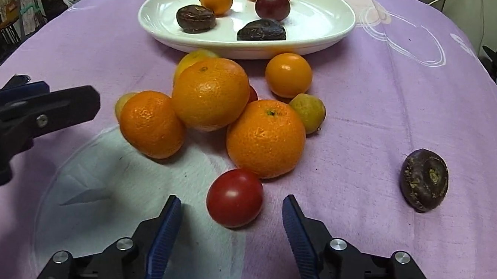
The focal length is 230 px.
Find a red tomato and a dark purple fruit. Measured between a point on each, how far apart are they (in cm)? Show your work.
Red tomato: at (234, 198), depth ≈ 10.7 cm
Dark purple fruit: at (424, 180), depth ≈ 10.9 cm
Offset in the image plane ≈ 12.3 cm
Depth offset = 10.9 − 10.7 = 0.2 cm
Total distance = √(offset in the image plane² + depth offset²) = √(12.3² + 0.2²) = 12.3 cm
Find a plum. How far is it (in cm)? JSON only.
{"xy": [272, 5], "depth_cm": 21.5}
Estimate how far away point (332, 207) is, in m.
0.12
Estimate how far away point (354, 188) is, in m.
0.13
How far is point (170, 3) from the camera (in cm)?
27.3
